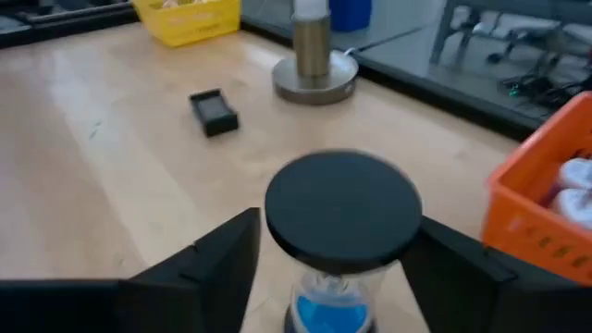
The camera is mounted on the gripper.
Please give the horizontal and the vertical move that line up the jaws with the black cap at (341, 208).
Right 0.2 cm, up 1.7 cm
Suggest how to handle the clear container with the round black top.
Grip it gently and keep it upright.
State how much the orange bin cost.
Can't tell; the photo doesn't show its price.
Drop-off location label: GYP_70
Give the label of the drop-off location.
The drop-off location is labelled GYP_70.
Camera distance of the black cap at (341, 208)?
8.2 cm
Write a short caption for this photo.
Gripper at a black-topped container on a wooden table
